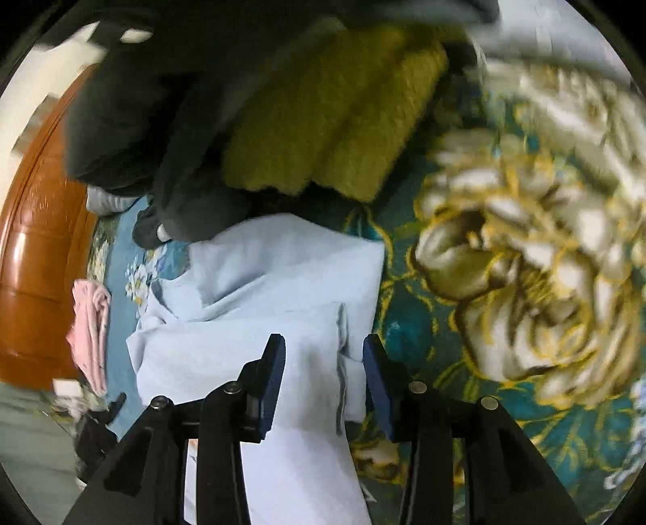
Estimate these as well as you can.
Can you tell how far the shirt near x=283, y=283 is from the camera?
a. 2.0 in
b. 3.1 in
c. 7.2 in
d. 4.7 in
c.
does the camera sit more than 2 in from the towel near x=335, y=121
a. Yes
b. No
a.
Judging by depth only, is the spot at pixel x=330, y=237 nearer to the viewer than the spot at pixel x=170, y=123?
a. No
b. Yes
a.
